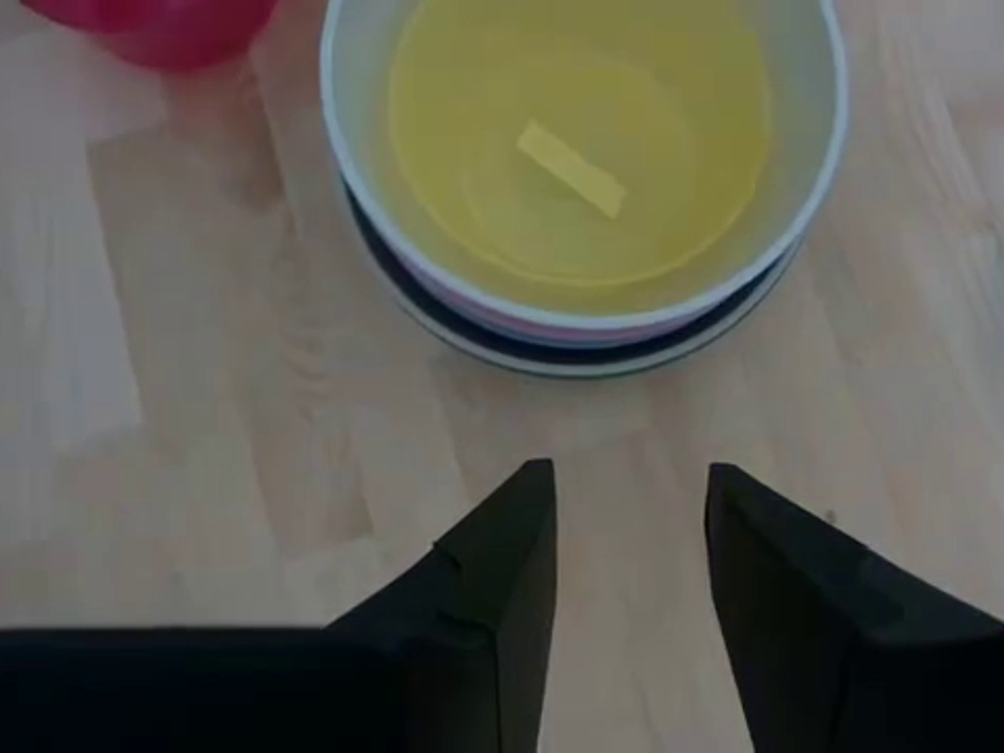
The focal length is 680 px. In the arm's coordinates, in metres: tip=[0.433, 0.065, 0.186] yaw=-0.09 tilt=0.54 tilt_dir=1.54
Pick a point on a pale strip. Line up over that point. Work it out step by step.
Pale strip: at (574, 168)
Spot straight below the gripper: (597, 501)
Gap right in the image: about -0.010 m
Gap up in the image: about 0.120 m
Image right, in the arm's axes = (cos(yaw), sin(yaw)) = (cos(-0.09), sin(-0.09)) = (0.996, -0.090)
Image up, in the arm's axes = (-sin(yaw), cos(yaw)) = (0.090, 0.996)
Move = gap right * image right + gap up * image up = -0.010 * (0.996, -0.090) + 0.120 * (0.090, 0.996) = (0.001, 0.120) m
Goal = tip + move = (0.433, 0.065) + (0.001, 0.120) = (0.434, 0.185) m
Length of the move = sqrt(0.001^2 + 0.120^2) = 0.120 m
Lined up already (within 0.02 m)? 0.120 >= 0.02, so no
